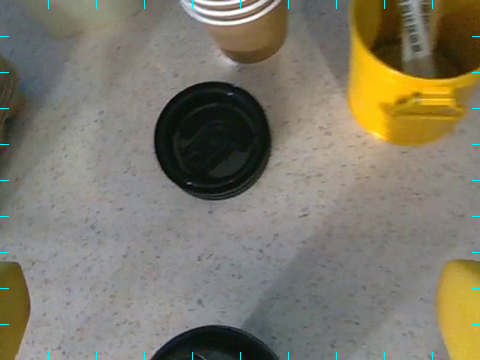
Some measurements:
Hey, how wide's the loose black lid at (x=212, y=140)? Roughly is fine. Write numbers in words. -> Nine centimetres.
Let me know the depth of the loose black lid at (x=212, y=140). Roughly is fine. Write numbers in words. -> Thirty-seven centimetres.
